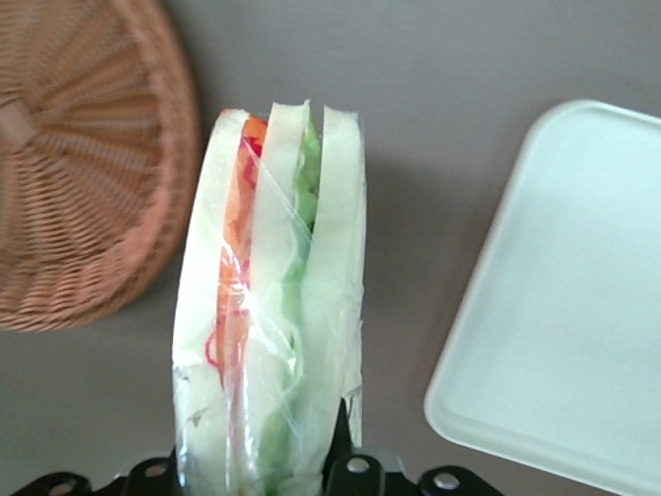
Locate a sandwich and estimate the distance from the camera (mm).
(x=274, y=349), 118 mm

